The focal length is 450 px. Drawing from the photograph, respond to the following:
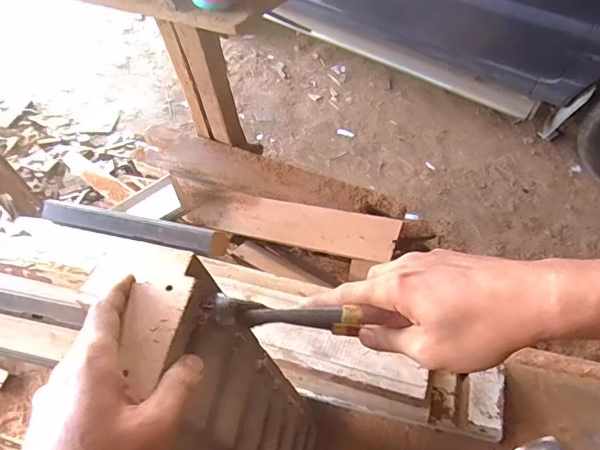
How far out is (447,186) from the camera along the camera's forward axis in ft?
6.631

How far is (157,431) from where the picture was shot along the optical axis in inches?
9.81

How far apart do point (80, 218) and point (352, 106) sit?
1618 mm

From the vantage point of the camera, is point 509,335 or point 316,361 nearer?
point 509,335

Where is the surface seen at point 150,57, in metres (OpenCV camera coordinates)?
(-0.879, -0.986, 2.624)

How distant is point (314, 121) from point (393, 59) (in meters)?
0.498

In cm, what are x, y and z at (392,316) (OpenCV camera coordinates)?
(6.3, 6.3, 30.6)

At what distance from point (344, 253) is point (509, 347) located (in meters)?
0.784

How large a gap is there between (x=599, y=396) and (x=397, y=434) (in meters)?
0.345

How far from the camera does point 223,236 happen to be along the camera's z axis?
3.666 ft

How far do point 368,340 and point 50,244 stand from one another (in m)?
0.937

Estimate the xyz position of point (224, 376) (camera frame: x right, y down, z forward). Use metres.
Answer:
(-0.062, 0.124, 0.366)

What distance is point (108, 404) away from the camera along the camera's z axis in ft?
0.804

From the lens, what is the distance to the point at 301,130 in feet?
7.520

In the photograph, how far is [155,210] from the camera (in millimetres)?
1138

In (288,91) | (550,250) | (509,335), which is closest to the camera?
(509,335)

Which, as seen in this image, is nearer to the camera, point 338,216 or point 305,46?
point 338,216

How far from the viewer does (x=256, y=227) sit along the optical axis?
1132 millimetres

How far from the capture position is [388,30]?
6.864ft

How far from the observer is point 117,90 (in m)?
2.489

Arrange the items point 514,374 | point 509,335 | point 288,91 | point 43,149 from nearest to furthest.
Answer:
1. point 509,335
2. point 514,374
3. point 43,149
4. point 288,91

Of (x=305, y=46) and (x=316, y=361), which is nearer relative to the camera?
(x=316, y=361)

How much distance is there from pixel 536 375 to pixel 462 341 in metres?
0.626
